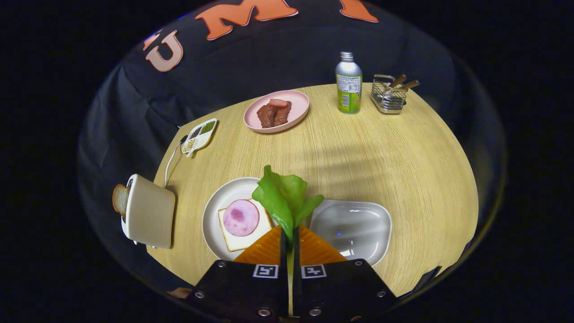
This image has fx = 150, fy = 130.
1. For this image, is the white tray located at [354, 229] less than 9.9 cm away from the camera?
No.
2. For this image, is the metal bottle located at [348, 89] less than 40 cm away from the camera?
Yes.
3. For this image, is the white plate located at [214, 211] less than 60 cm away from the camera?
Yes.
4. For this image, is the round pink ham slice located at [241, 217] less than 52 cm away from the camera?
Yes.
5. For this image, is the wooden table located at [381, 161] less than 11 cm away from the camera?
No.
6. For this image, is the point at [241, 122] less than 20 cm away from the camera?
No.
